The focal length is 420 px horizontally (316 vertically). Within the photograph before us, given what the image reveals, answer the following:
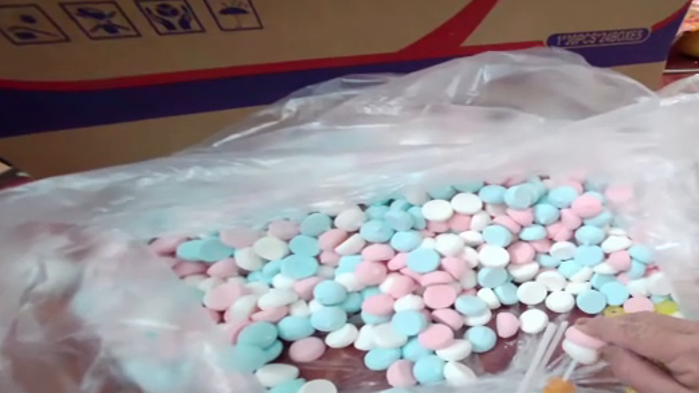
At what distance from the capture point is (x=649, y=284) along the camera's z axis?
28.6cm

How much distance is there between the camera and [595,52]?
1.471 ft

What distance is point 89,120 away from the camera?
0.50 meters

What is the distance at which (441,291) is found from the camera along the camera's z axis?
0.34m

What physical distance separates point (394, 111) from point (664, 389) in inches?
12.18

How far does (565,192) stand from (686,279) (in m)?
0.14

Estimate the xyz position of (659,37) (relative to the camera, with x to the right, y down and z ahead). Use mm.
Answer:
(353, -262, 430)

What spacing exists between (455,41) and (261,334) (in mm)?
377

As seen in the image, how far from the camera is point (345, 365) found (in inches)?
13.28

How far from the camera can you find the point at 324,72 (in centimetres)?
44.4

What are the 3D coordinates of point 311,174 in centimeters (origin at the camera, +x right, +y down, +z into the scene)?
(-2.3, -2.0, 33.2)

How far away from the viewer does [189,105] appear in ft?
1.59

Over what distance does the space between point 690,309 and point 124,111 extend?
53.8 centimetres

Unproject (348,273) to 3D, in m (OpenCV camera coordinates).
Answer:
(0.000, 0.083, 0.365)

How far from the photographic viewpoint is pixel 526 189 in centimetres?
33.2

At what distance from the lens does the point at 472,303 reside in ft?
1.07

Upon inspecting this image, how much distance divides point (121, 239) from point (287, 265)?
0.437 feet
